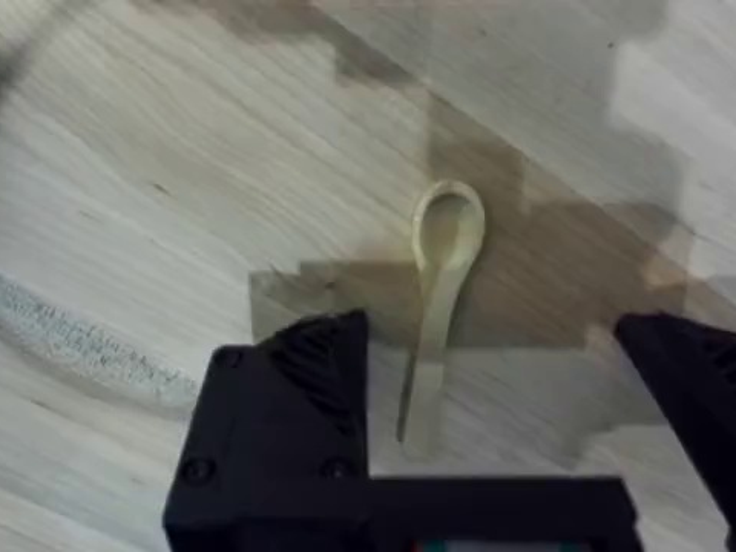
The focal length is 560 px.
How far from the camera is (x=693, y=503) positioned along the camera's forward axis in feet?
0.77

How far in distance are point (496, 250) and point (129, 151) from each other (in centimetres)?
12.9

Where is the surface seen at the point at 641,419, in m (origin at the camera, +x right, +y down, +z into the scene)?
(0.108, 0.057, 0.220)

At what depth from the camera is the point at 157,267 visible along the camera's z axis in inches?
7.88

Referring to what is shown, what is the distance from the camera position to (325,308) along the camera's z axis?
0.672ft

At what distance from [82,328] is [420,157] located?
140 millimetres

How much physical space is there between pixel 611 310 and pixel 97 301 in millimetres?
188

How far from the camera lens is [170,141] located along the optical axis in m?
0.18

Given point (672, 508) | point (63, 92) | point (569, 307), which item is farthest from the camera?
point (672, 508)

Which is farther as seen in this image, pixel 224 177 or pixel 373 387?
pixel 373 387

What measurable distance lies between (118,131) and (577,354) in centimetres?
18.0

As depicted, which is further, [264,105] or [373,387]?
[373,387]

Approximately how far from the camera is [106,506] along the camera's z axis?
0.779ft

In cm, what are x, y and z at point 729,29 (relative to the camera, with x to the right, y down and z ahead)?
(11.1, -7.5, 17.1)

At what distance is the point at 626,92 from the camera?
0.18 meters

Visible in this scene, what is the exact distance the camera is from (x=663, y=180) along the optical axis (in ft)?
0.61

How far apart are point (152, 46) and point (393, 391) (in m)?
0.15

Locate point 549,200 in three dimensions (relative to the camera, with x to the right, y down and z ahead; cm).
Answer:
(6.2, -2.6, 19.0)

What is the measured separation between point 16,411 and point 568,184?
8.90 inches

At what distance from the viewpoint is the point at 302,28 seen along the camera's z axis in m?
0.17

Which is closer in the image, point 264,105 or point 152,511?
point 264,105

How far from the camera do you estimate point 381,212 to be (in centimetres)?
19.2

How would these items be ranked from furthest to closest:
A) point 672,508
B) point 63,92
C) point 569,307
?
point 672,508, point 569,307, point 63,92
